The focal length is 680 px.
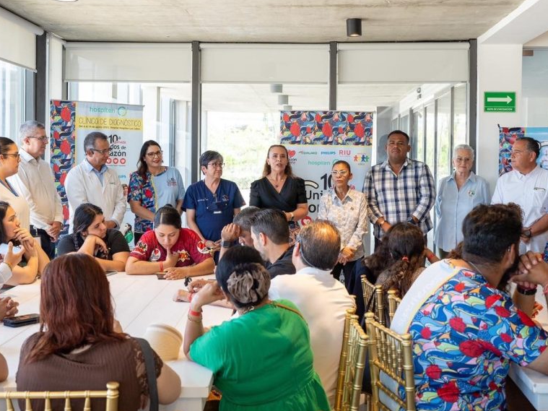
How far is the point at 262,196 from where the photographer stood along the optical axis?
6148 mm

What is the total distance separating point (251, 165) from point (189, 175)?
0.78 meters

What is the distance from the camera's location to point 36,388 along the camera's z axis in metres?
1.89

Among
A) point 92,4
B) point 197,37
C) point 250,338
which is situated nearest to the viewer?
point 250,338

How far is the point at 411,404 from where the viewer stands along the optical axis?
2264 millimetres

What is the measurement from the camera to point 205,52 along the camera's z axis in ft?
25.8

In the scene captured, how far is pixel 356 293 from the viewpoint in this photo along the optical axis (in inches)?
166

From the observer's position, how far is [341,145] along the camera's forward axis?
7.21 metres

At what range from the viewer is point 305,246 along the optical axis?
2976 millimetres

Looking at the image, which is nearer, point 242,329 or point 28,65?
point 242,329

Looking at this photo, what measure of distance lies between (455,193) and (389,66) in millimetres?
1793

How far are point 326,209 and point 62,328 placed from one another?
428cm

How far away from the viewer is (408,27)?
7.10 metres

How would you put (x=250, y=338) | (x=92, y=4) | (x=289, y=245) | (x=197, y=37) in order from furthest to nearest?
(x=197, y=37) → (x=92, y=4) → (x=289, y=245) → (x=250, y=338)

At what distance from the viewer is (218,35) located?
296 inches

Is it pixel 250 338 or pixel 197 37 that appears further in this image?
pixel 197 37

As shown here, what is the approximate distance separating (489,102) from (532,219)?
68.4 inches

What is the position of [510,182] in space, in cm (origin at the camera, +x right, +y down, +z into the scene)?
(224, -22, 644)

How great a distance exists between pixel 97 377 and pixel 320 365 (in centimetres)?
117

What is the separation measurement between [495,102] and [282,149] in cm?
275

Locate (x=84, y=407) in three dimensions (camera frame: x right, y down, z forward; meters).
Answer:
(-0.51, 0.54, 1.82)

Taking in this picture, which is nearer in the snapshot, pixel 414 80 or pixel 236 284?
pixel 236 284

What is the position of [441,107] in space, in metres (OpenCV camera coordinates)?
(1.95, -1.14, 7.92)
